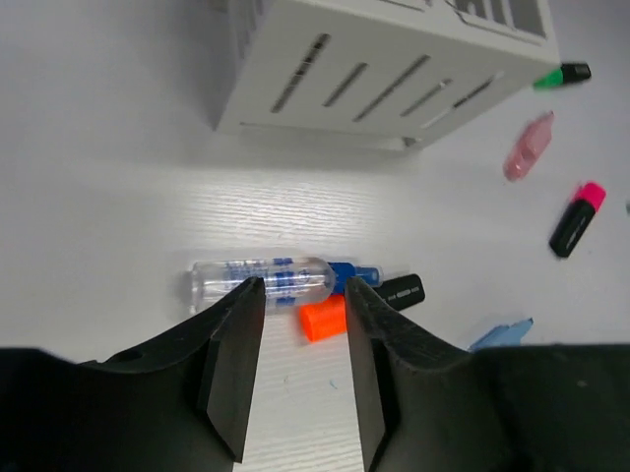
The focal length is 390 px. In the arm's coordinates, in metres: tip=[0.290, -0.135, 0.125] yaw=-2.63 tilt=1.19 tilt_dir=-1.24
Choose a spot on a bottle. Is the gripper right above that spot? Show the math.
Bottle: pixel (300, 280)
Going straight down, the gripper lands at: (236, 309)
Gap right in the picture ≈ 0.035 m
Gap up in the picture ≈ 0.018 m
Picture right, in the arm's axes = (cos(yaw), sin(yaw)) = (cos(-2.63), sin(-2.63)) = (-0.872, -0.490)
Picture up, in the arm's axes = (-sin(yaw), cos(yaw)) = (0.490, -0.872)
Move = gap right × picture right + gap up × picture up = 0.035 × (-0.872, -0.490) + 0.018 × (0.490, -0.872) = (-0.022, -0.033) m
Goal = tip + move = (0.290, -0.135) + (-0.022, -0.033) = (0.268, -0.168) m
Distance to move = √((-0.022)² + (-0.033)²) = 0.040 m
Lined up (within 0.02 m)? 0.040 ≥ 0.02, so no
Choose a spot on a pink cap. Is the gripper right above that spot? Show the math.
Pink cap: pixel (592, 192)
Going straight down, the gripper lands at: (236, 309)
Gap right in the picture ≈ 0.386 m
Gap up in the picture ≈ 0.138 m
Picture right, in the arm's axes = (cos(yaw), sin(yaw)) = (cos(-2.63), sin(-2.63)) = (-0.872, -0.490)
Picture up, in the arm's axes = (-sin(yaw), cos(yaw)) = (0.490, -0.872)
Move = gap right × picture right + gap up × picture up = 0.386 × (-0.872, -0.490) + 0.138 × (0.490, -0.872) = (-0.269, -0.309) m
Goal = tip + move = (0.290, -0.135) + (-0.269, -0.309) = (0.021, -0.444) m
Distance to move = √((-0.269)² + (-0.309)²) = 0.410 m
Lined up (within 0.02 m)? 0.410 ≥ 0.02, so no
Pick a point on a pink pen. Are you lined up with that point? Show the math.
Pink pen: pixel (535, 140)
Going straight down, the gripper lands at: (236, 309)
Gap right in the picture ≈ 0.301 m
Gap up in the picture ≈ 0.183 m
Picture right, in the arm's axes = (cos(yaw), sin(yaw)) = (cos(-2.63), sin(-2.63)) = (-0.872, -0.490)
Picture up, in the arm's axes = (-sin(yaw), cos(yaw)) = (0.490, -0.872)
Move = gap right × picture right + gap up × picture up = 0.301 × (-0.872, -0.490) + 0.183 × (0.490, -0.872) = (-0.173, -0.307) m
Goal = tip + move = (0.290, -0.135) + (-0.173, -0.307) = (0.117, -0.442) m
Distance to move = √((-0.173)² + (-0.307)²) = 0.352 m
Lined up (within 0.02 m)? 0.352 ≥ 0.02, so no
